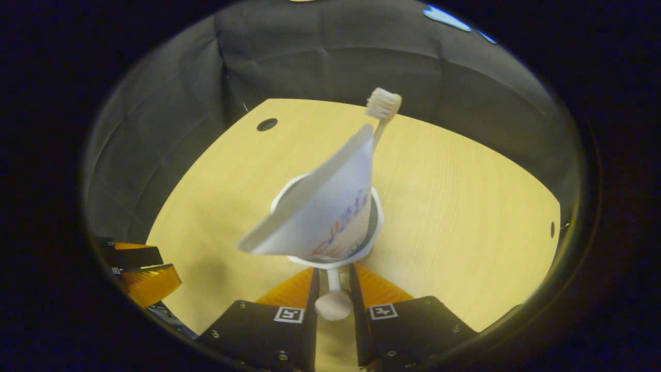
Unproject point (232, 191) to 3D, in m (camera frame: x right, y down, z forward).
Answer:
(-0.182, 0.002, 0.266)

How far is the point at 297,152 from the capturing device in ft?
0.965

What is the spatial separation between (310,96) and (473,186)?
1.730ft

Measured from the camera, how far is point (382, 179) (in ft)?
0.793

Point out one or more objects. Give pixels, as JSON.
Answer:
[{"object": "white cup", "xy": [374, 227]}]

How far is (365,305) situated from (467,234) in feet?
0.675

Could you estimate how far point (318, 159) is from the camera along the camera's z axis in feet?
0.911

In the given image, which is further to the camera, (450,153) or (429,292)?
(450,153)

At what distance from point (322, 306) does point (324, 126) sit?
34.6cm

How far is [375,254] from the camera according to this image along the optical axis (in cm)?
18.4

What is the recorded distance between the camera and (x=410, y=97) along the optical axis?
312 millimetres

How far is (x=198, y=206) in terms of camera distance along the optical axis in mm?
264

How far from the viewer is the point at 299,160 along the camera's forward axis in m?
0.282

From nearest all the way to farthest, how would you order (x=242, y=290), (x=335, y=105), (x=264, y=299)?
(x=264, y=299) → (x=242, y=290) → (x=335, y=105)

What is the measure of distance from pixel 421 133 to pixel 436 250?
26.3 cm

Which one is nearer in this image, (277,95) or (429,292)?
(429,292)

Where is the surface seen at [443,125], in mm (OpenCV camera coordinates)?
(285, -185, 319)

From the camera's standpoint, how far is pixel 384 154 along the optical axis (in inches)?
10.60
